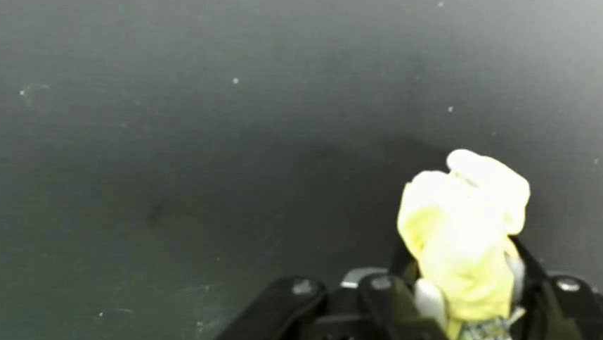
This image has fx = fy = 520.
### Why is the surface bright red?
The surface isn't bright red; it is a dark grey-green.

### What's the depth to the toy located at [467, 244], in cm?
13.3 centimetres

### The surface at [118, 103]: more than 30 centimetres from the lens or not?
no

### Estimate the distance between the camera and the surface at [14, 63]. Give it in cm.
16.9 centimetres

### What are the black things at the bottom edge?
The gripper's fingers

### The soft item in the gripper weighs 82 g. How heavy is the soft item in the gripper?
The soft item in the gripper weighs 82 g.

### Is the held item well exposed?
No, it is overexposed, with its brightest parts washed out to white.

